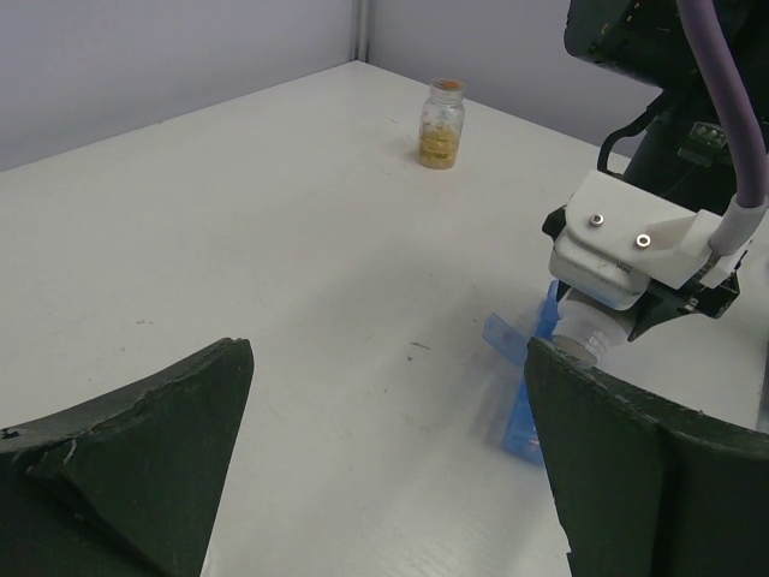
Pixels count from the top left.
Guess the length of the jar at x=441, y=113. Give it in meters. I'd guess 0.100 meters.
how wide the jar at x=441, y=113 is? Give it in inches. Just about 1.9 inches.
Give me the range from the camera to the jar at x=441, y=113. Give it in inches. Close to 21.3 inches.
